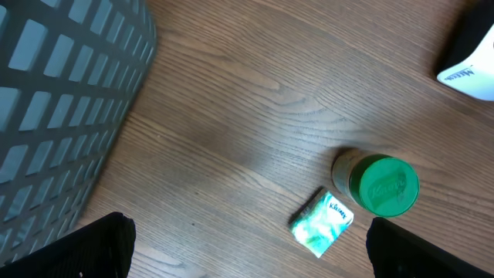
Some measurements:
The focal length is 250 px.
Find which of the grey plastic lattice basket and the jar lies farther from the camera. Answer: jar
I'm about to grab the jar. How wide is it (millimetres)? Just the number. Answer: 60
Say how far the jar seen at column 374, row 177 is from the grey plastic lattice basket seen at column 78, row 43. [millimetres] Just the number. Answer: 283
